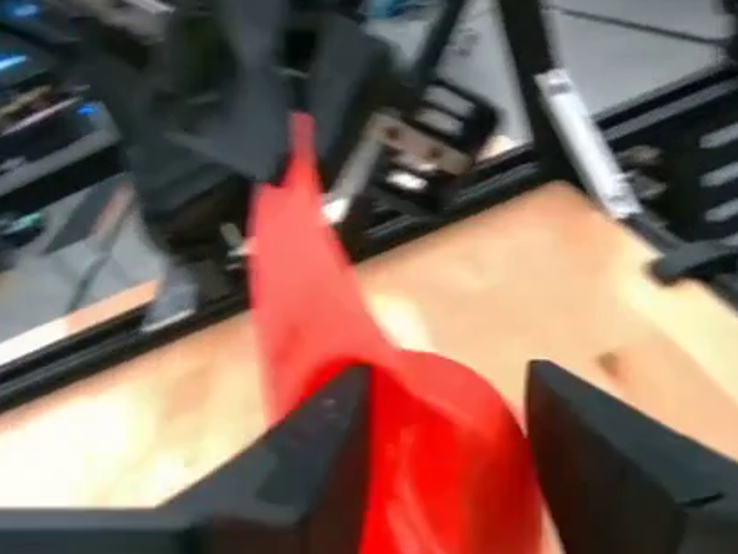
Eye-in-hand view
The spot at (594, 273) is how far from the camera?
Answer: about 44.4 cm
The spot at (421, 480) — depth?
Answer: about 10.1 cm
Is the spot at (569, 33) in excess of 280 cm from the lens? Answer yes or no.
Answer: yes
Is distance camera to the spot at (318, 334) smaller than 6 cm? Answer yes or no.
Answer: no
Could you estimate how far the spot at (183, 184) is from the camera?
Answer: about 52.3 cm
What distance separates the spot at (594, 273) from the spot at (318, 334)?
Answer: about 37.2 cm
